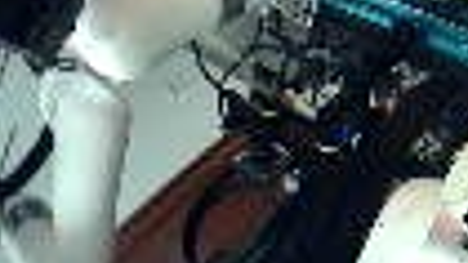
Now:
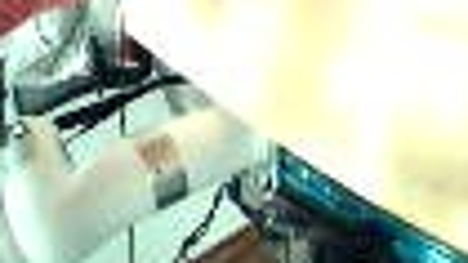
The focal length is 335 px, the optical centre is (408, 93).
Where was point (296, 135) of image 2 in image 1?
out of view
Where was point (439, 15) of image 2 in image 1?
out of view
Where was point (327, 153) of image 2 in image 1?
out of view
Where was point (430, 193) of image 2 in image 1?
out of view
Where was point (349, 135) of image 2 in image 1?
out of view
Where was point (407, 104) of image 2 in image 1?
out of view
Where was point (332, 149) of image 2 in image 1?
out of view
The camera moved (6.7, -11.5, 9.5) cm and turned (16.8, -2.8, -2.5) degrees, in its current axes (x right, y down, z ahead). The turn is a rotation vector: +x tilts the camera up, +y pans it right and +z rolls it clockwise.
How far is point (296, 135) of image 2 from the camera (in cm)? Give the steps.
Same point in image 1: out of view, so can't triangulate
Estimated depth ≈ 32.6 cm
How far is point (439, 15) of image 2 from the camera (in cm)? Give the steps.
Same point in image 1: out of view, so can't triangulate
Estimated depth ≈ 21.4 cm
